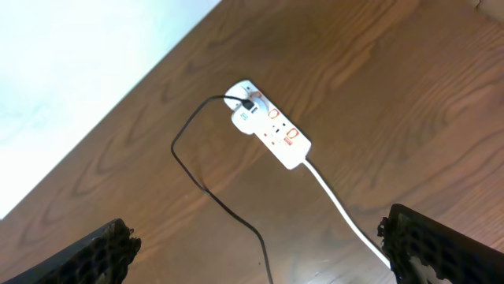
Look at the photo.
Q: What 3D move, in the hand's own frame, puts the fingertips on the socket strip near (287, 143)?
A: right: 69 mm, down: 131 mm and forward: 362 mm
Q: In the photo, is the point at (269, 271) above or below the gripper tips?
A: below
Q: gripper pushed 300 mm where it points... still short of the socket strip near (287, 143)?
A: yes
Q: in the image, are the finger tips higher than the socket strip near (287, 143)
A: no
